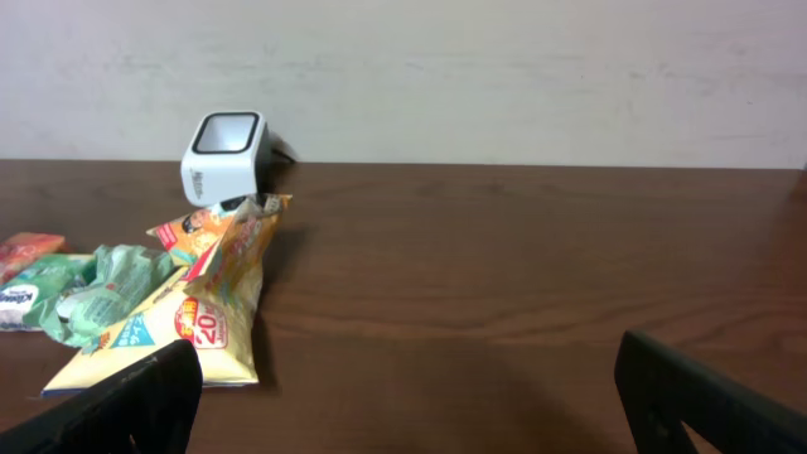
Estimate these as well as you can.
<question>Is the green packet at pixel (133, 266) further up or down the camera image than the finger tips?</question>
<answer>Up.</answer>
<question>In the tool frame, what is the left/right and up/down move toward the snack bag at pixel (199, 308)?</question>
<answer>130 mm left and 87 mm down.</answer>
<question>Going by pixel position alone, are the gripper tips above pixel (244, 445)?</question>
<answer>Yes.</answer>
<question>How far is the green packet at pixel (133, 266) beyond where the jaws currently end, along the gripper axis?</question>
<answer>227 mm.</answer>
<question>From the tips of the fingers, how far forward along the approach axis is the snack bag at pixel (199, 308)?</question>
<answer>144 mm.</answer>
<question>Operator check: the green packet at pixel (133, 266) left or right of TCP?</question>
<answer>Left.</answer>
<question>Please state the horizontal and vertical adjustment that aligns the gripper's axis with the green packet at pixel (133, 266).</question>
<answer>230 mm left and 105 mm down.</answer>
